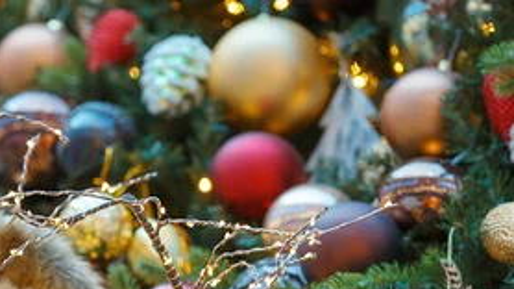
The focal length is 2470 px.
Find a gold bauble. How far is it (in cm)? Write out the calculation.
Pixel: (270, 75)
Opposite edges: (213, 52), (328, 97)
Apparent span = √((328 - 213)² + (97 - 52)²) = 123 px
Real span ≈ 11.2 cm
Distance from the camera = focal length × real span / apparent span = 2470 × 11.2 / 123 = 224.9 cm
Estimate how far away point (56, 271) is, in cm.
174.3
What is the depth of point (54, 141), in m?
2.22
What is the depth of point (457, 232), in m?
2.00
